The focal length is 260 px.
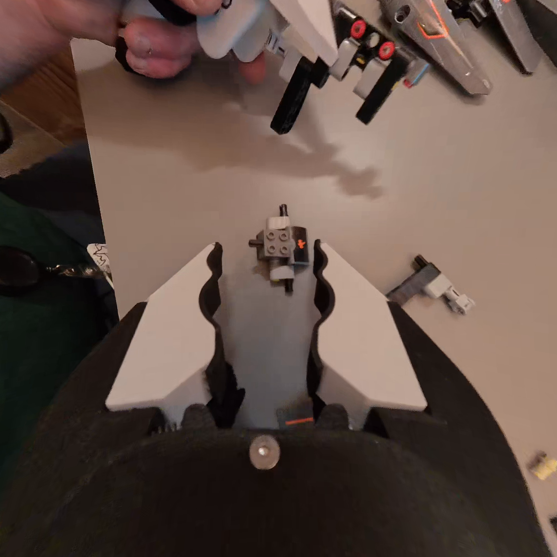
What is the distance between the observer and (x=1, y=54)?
170 millimetres

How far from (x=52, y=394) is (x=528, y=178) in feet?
1.019

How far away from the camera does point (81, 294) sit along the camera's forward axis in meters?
0.198

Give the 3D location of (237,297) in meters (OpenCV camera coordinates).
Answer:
(-0.027, 0.012, 0.171)

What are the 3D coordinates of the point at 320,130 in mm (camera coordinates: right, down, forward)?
(29, -102, 178)

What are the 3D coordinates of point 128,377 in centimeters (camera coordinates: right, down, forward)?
(-3.8, 2.5, 6.6)

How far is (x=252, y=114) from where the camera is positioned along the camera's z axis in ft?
0.611

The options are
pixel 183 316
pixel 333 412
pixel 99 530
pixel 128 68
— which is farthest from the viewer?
pixel 128 68

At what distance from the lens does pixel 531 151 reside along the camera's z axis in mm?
159

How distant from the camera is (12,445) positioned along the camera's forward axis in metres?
0.136

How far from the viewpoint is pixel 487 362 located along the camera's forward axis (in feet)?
0.489

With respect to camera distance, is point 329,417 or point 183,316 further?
point 183,316

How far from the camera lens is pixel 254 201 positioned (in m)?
0.178

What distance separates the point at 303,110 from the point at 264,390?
18.8 centimetres

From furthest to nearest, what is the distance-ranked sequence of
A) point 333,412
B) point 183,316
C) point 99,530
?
1. point 183,316
2. point 333,412
3. point 99,530

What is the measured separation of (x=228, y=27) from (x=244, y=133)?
0.062 meters

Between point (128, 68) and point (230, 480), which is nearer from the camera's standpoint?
point (230, 480)

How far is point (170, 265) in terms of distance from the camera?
0.590 ft

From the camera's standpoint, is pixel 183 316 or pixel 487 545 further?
pixel 183 316

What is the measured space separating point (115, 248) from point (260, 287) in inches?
4.40

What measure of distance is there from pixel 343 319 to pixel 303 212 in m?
0.104

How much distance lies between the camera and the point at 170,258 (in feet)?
0.592

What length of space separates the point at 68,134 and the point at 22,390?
63.9cm
